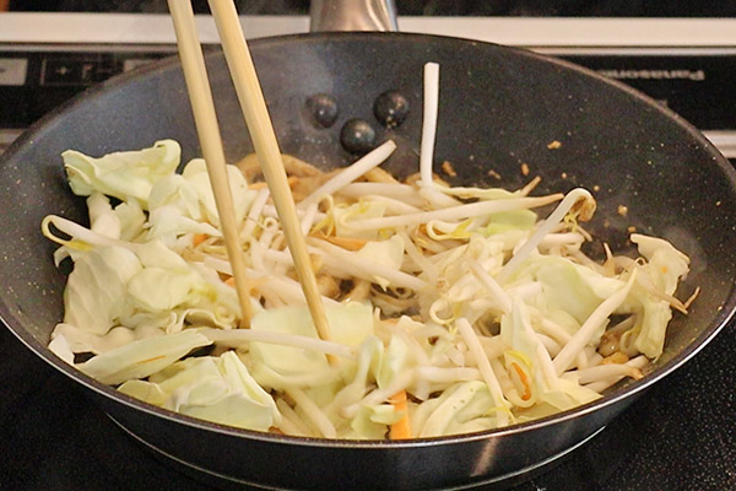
What's the range from the camera to the carrot strip located at [404, 421], in millimeters?
about 493 mm
quick q: the point at [210, 144] farther from cam than the point at [297, 16]? Yes or no?
no
Straight-line distance, the carrot strip located at [404, 421] to the point at [210, 144], in millimeters?
about 113 mm
Tell which is farther away: the point at [138, 23] or the point at [716, 248].
the point at [138, 23]
